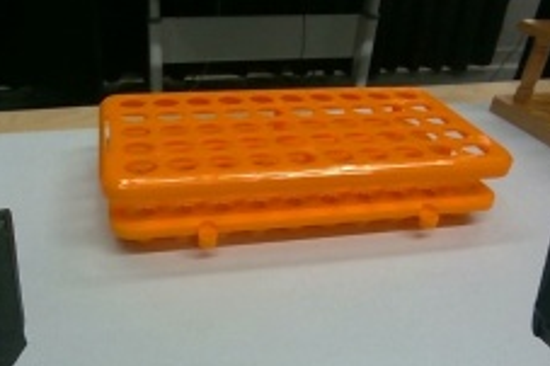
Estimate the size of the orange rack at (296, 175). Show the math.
Real size: about 24.2 cm
Opposite edges: (100, 173), (512, 160)
Size in pixels = sqrt((512 - 100)^2 + (173 - 160)^2) = 412 px
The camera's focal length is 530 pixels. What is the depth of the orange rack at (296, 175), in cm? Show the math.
Depth = focal length * real size / size in pixels = 530 * 24.2 / 412 = 31.1 cm
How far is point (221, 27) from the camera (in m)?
1.766
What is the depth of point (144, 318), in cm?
25.7
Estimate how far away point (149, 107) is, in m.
0.355
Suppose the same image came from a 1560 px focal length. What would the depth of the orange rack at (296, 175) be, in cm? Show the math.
Depth = focal length * real size / size in pixels = 1560 * 24.2 / 412 = 91.6 cm
